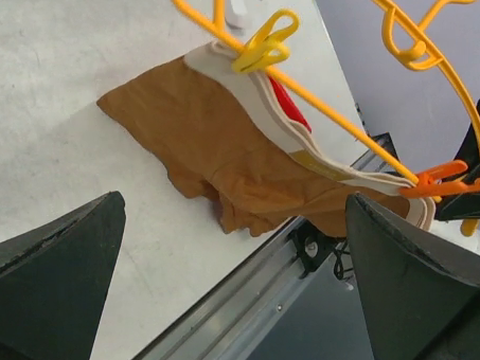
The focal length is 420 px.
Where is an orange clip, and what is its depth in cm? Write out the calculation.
Position in the image: (429, 185)
Endpoints: (443, 164), (447, 195)
Apparent span = √((447 − 443)² + (195 − 164)²) = 31 px
Physical span ≈ 2.6 cm
Depth = focal length × physical span ÷ apparent span = 420 × 2.6 ÷ 31 = 35.2 cm
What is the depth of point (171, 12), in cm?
51.7
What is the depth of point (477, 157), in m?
0.375
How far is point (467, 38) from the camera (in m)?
0.735
